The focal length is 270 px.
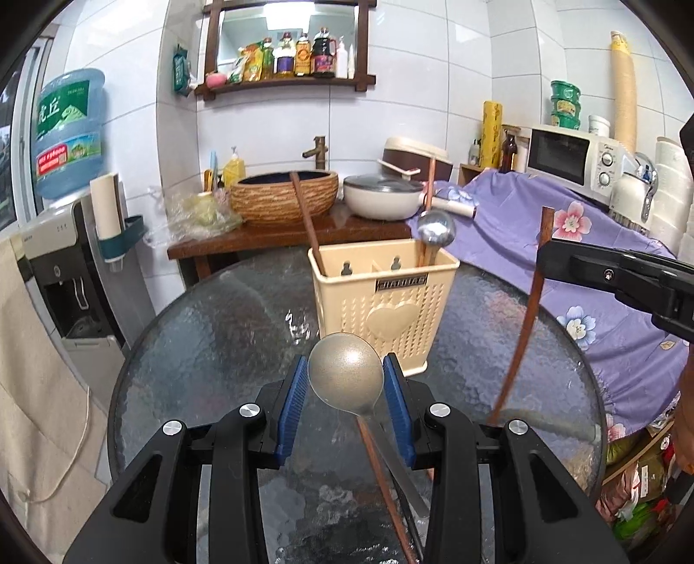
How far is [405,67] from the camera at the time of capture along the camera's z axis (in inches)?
35.23

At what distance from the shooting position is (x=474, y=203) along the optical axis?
0.801 m

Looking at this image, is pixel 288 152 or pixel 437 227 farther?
pixel 288 152

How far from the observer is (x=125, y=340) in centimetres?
61.9

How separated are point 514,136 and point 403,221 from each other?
70.6 cm

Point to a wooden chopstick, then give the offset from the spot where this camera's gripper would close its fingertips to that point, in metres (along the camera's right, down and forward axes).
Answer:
[309,221], offset (-0.037, -0.105, 0.128)

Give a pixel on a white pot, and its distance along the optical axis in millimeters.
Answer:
(382, 195), 778 millimeters

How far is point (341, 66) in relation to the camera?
0.800 metres

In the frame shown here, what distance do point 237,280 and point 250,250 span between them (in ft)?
1.127

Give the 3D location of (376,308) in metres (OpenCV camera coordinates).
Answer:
(0.028, 0.015, 0.248)

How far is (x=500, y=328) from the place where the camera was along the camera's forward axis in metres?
0.405

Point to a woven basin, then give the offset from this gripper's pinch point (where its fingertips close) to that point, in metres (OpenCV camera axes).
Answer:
(284, 198), offset (-0.182, -0.311, 0.605)

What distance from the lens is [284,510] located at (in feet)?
0.582

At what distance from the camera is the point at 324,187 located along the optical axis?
31.15 inches

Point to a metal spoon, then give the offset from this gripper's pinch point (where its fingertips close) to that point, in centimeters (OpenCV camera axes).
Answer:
(436, 230), offset (10.1, -10.4, 15.2)

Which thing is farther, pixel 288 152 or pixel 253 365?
pixel 288 152

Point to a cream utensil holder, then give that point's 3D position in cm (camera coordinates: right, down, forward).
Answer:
(382, 304), at (3.3, 1.2, 24.7)

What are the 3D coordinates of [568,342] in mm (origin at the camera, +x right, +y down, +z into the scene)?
(412, 93, 360)

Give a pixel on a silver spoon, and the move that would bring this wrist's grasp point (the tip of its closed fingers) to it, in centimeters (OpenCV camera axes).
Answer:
[345,375], offset (0.0, 0.4, -1.1)

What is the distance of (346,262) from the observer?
0.289 m

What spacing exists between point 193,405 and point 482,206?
0.968 metres

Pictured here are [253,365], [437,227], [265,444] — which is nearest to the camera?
[265,444]

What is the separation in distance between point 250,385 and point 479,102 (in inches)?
62.36
